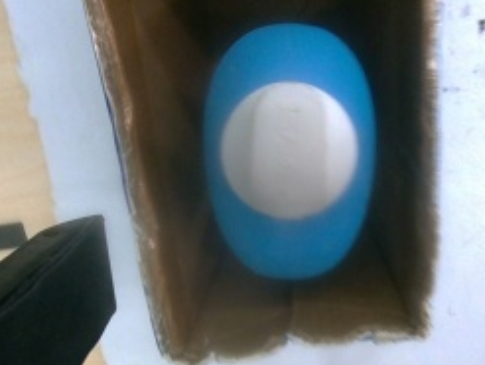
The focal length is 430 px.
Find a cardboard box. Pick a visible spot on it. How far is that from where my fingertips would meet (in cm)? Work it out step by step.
Where the fingertips would meet: at (302, 247), depth ~ 11.4 cm
Cardboard box: at (227, 312), depth ~ 17.9 cm
Ahead = object depth - fingertip depth = 17.9 - 11.4 = 6.5 cm
Right of the fingertips ~ -2.6 cm
Down from the fingertips ~ 3.1 cm
Total distance = sqrt(ahead**2 + right**2 + down**2) = sqrt(6.5**2 + (-2.6)**2 + 3.1**2) = 7.7 cm
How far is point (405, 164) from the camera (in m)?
0.142
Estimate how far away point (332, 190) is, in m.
0.106
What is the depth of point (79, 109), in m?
0.300
